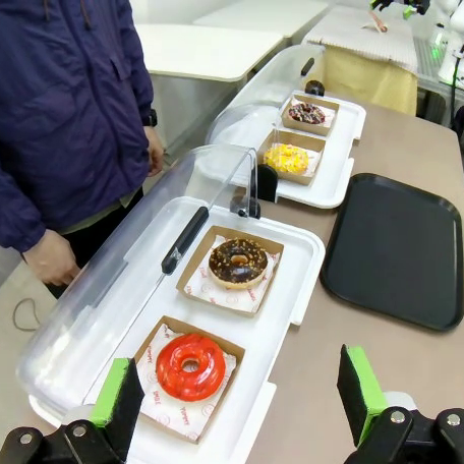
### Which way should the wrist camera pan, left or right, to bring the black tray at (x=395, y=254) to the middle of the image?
right

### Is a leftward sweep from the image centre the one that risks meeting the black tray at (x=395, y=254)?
no

